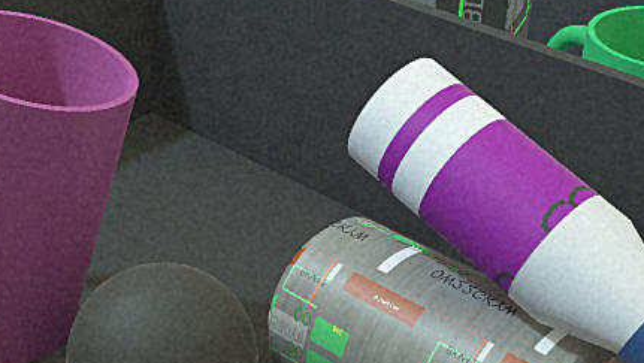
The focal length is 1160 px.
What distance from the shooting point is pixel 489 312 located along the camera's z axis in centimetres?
40.4

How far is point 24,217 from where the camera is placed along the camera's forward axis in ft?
1.32

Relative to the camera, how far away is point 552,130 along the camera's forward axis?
1.626 ft

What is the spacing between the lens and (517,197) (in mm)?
378

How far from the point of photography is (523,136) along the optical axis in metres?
0.40

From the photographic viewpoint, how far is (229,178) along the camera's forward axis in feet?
2.02

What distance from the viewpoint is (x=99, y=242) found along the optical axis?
1.836ft
